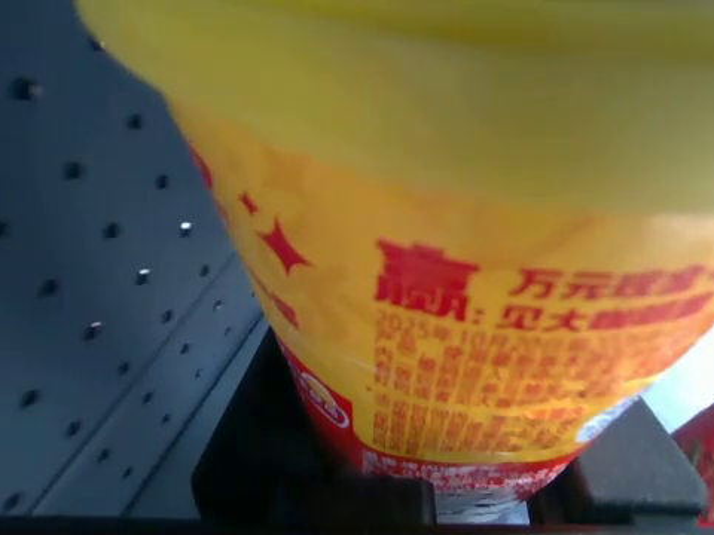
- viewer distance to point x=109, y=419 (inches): 7
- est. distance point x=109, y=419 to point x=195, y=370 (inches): 2
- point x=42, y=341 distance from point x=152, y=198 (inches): 2
